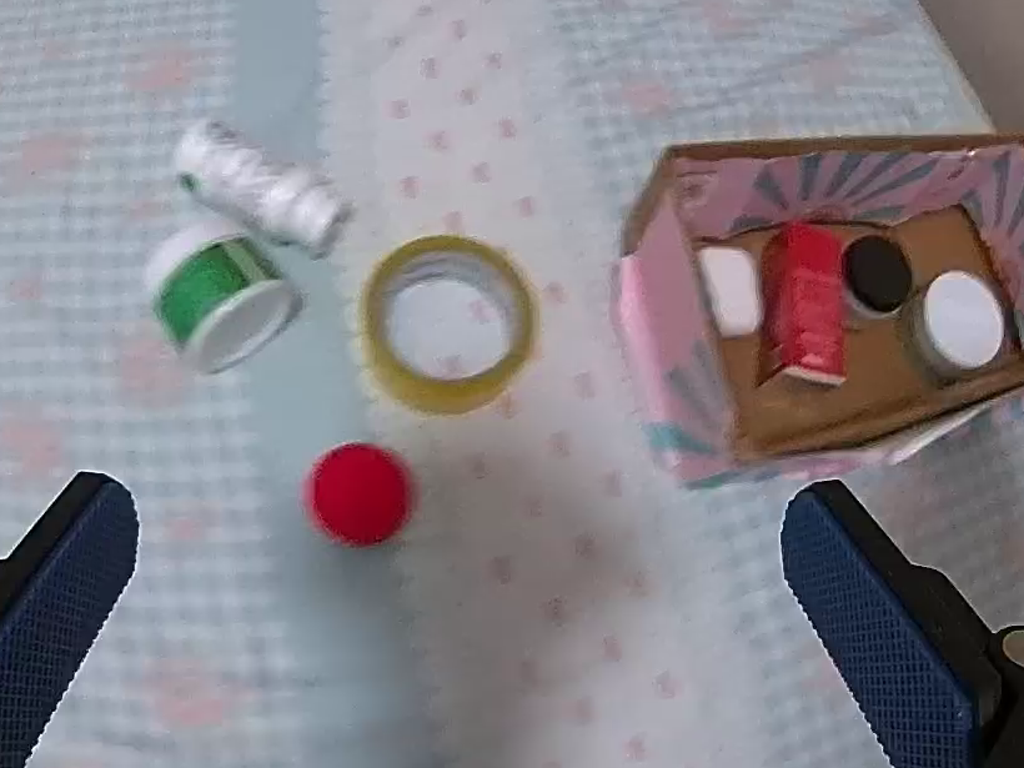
Within the frame, could more equal-width items be lined up side by side to the left of the black-lidded jar at x=878, y=272 than to its right?

yes

Tracing a straight line with your finger from the red cap at x=360, y=491 toward the white-lidded jar at x=965, y=320, do you move right or left?

right

If the image is rotated 180 degrees, which side of the black-lidded jar at x=878, y=272 does the green tape roll at x=220, y=301 end up on: left or right?

right

The gripper is over the white-lidded jar at x=965, y=320 and must go to the yellow tape roll at x=451, y=322. Which way across the image should it move, right or left?

left

If the photo were mistakenly rotated 180 degrees and then flipped top-to-bottom, which side of centre would the red carton at x=803, y=307 be on, left or right?

left

